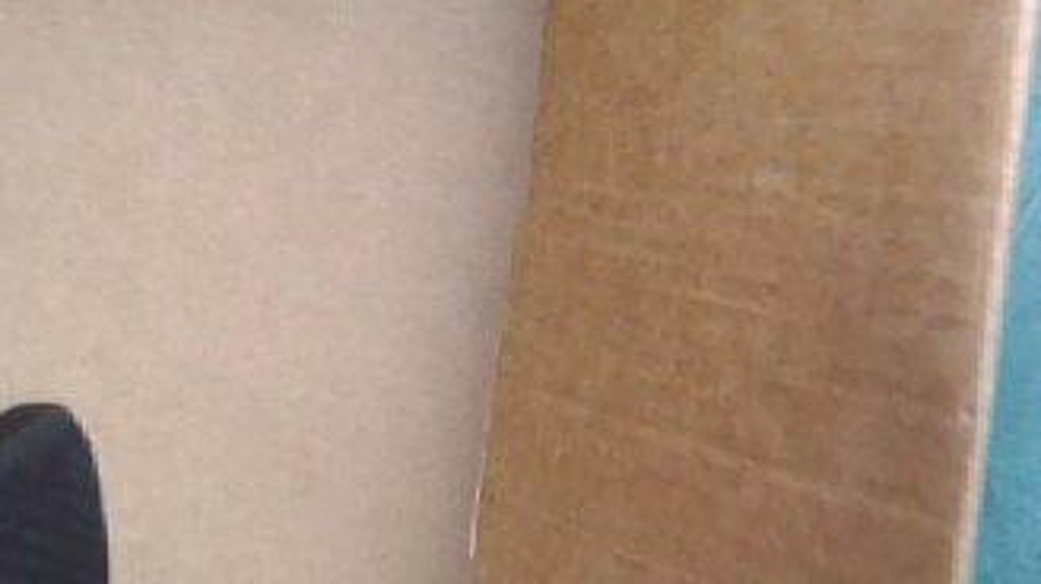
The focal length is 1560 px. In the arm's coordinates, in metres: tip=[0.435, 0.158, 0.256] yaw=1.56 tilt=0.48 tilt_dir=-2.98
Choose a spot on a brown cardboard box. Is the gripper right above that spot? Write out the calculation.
Brown cardboard box: at (420, 58)
Spot straight below the gripper: (761, 378)
Offset right in the image: about -0.064 m
Offset up in the image: about 0.057 m
Image right, in the arm's axes = (cos(yaw), sin(yaw)) = (cos(1.56), sin(1.56)) = (0.011, 1.000)
Image up, in the arm's axes = (-sin(yaw), cos(yaw)) = (-1.000, 0.011)
Move = offset right * image right + offset up * image up = -0.064 * (0.011, 1.000) + 0.057 * (-1.000, 0.011) = (-0.058, -0.063) m
Goal = tip + move = (0.435, 0.158) + (-0.058, -0.063) = (0.377, 0.095) m
Distance to move = sqrt((-0.058)^2 + (-0.063)^2) = 0.086 m
Lined up (within 0.02 m)? 0.086 >= 0.02, so no
